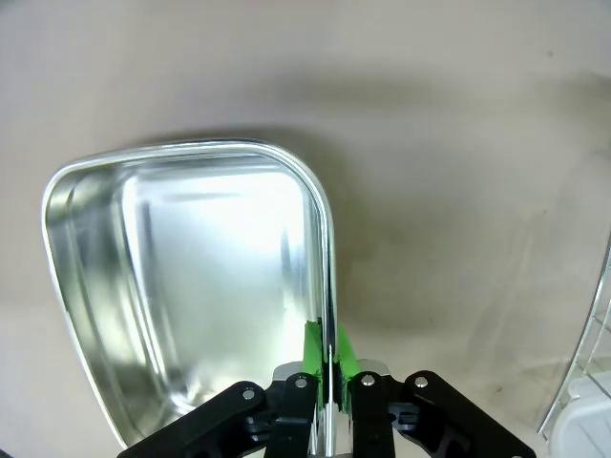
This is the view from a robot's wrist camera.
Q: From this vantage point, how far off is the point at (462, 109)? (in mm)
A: Maybe 146 mm.
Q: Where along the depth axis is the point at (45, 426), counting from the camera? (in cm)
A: Close to 26.1 cm.
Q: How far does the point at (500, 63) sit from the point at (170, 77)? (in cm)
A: Estimated: 16.5 cm.
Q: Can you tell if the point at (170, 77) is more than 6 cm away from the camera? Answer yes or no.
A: yes
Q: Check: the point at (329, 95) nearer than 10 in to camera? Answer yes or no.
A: yes
